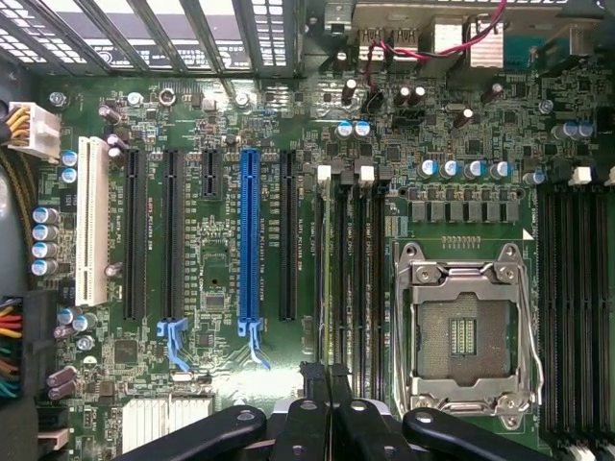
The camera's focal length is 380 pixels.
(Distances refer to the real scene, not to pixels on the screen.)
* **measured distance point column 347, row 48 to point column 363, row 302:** 0.139 meters.
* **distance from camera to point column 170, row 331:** 0.192 meters.
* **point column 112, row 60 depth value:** 0.193 meters.
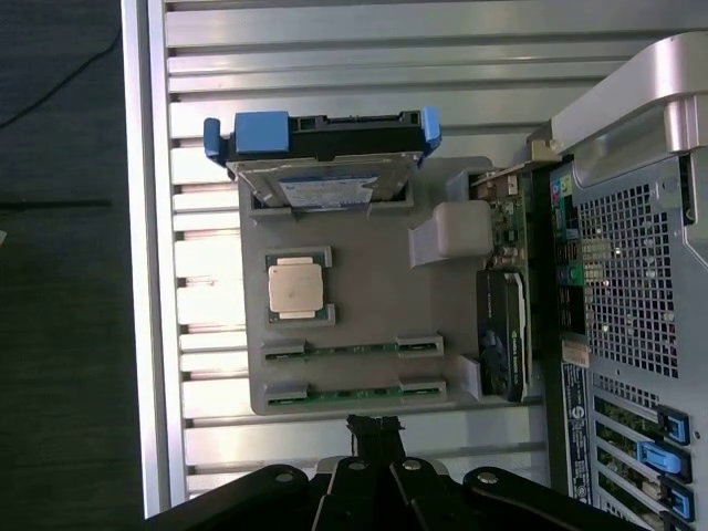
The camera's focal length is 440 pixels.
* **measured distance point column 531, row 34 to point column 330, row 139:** 0.279 meters.
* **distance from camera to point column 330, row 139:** 0.220 meters.
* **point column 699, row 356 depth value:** 0.220 meters.
